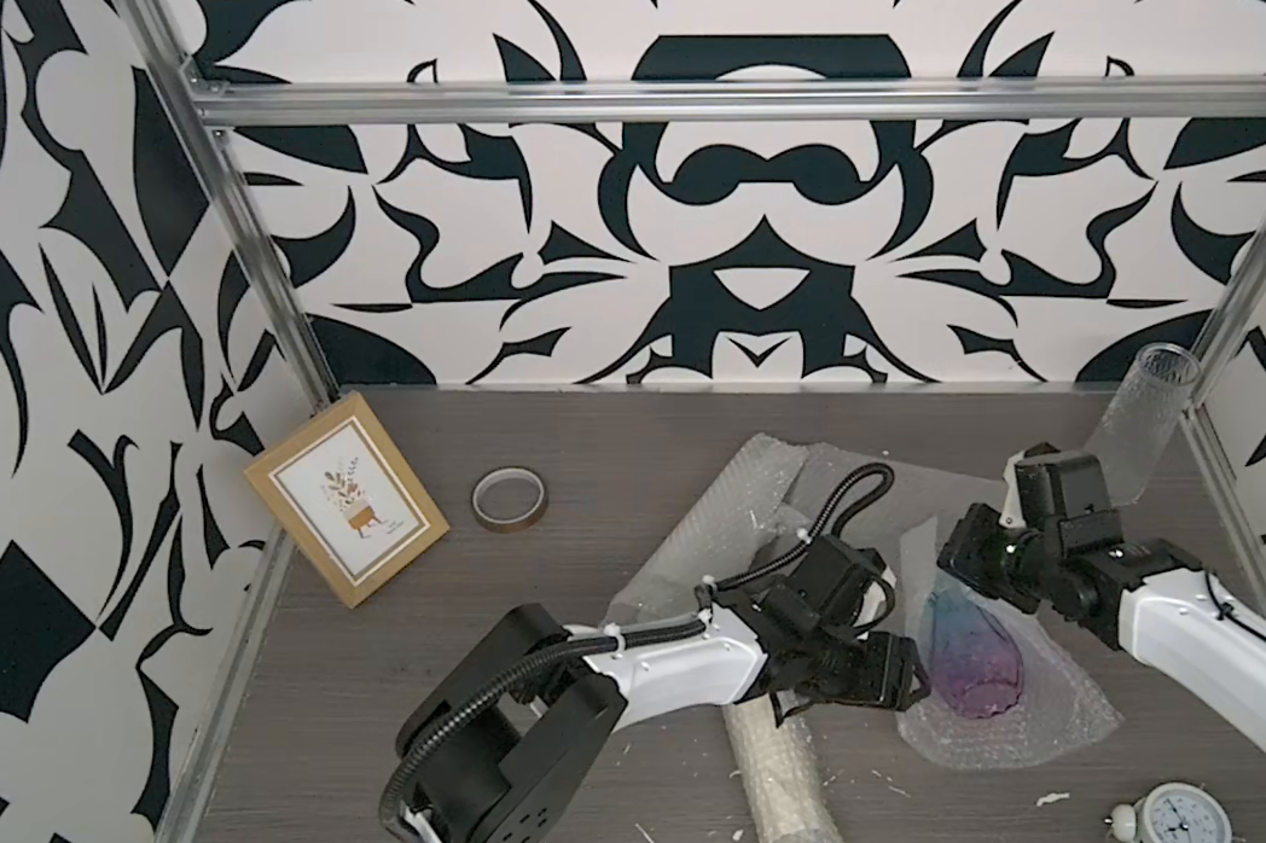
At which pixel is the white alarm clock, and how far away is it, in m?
(1177, 833), 0.826 m
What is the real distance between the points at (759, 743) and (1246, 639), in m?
0.440
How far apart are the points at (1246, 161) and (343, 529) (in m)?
1.074
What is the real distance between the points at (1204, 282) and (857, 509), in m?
0.639
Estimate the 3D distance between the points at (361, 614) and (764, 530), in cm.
45.1
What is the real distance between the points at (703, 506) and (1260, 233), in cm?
73.1
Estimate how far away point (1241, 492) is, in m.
1.187
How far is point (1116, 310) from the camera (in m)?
1.186
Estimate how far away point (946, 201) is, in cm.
106.2
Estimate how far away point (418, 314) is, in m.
1.168
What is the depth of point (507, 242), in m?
1.096
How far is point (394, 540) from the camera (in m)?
1.033
